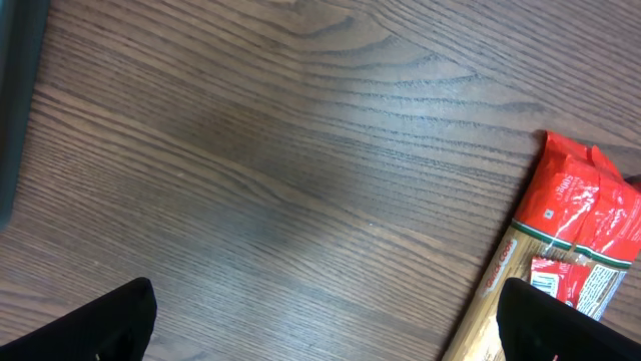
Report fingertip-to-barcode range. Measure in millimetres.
Roughly 194 millimetres.
